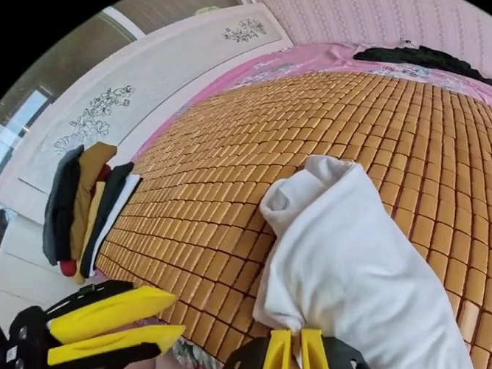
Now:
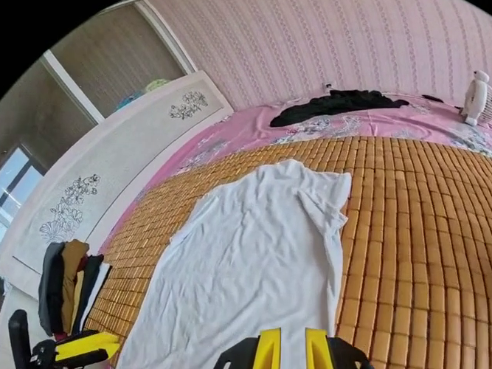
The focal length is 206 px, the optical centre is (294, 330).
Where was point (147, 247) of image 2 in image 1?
[199, 152]
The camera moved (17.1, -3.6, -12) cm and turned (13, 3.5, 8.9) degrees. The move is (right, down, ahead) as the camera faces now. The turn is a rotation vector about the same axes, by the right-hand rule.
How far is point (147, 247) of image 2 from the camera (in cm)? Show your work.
Match in image 1: (199, 152)
Lens distortion: too large to triangulate
Depth ≈ 57.8 cm
